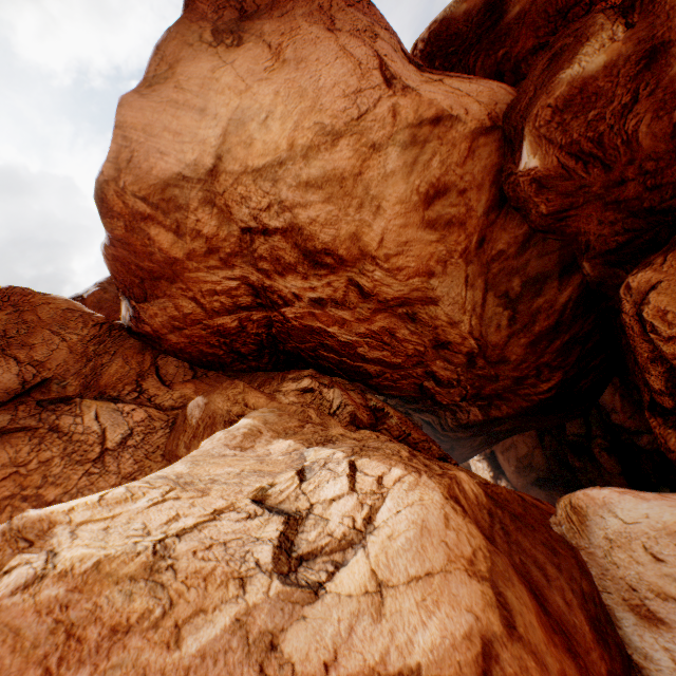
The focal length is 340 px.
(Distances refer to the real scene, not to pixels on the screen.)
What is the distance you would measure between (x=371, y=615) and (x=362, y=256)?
1040cm

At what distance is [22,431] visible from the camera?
41.4ft

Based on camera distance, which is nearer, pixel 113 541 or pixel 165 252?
pixel 113 541

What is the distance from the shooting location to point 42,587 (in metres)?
3.93

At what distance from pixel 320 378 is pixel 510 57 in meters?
23.7

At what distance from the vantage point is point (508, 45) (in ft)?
70.4

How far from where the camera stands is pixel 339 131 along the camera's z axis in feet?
37.1

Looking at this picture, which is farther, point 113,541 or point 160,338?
point 160,338

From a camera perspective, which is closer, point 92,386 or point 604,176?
point 604,176

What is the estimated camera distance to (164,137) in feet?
39.1

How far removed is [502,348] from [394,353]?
4.44 metres

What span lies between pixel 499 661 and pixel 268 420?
8.62 m

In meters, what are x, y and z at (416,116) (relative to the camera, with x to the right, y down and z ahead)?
(2.82, -7.92, 12.10)

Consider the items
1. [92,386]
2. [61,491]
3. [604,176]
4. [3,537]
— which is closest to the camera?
[3,537]

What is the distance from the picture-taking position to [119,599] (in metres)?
4.06

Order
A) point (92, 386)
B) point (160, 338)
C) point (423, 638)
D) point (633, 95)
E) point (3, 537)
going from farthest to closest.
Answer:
point (160, 338) → point (92, 386) → point (633, 95) → point (3, 537) → point (423, 638)

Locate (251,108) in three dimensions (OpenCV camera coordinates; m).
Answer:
(-2.92, -7.79, 11.46)

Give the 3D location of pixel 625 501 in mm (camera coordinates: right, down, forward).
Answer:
(4827, 2737, 5668)

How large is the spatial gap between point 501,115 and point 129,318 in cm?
2072

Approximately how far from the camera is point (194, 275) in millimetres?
14703

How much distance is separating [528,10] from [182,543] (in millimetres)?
31220

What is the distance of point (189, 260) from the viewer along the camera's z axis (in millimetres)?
14055

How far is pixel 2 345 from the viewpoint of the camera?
1656 centimetres
